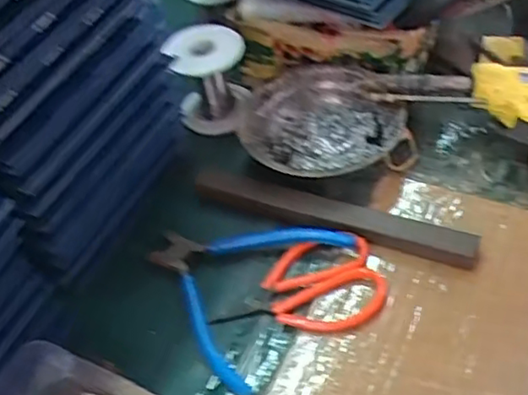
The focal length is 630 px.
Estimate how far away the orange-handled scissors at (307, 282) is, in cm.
42.7
